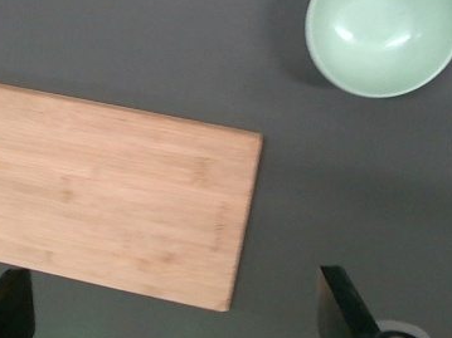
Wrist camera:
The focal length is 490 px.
Prompt: Along the line the hand is pointing, how far ahead of the fingertips does the green bowl at (387, 14) lie? Tell me briefly.
Response: 31.8 cm or so.

Prompt: Looking through the wrist camera, do I go up or down to face the green bowl at (387, 14) head-on? Tell me briefly.
Response: Up, as the camera sees it.

Prompt: Is the cutting board at (101, 194) on the gripper's right or left side? Tell me briefly.
Response: Left.

Prompt: I need to center on the green bowl at (387, 14). Shift left or right? Answer in a sentence.
Response: It's right for the green bowl at (387, 14).

Prompt: distance camera the cutting board at (101, 194)
Answer in a sentence.
Response: The depth is 57.4 cm.

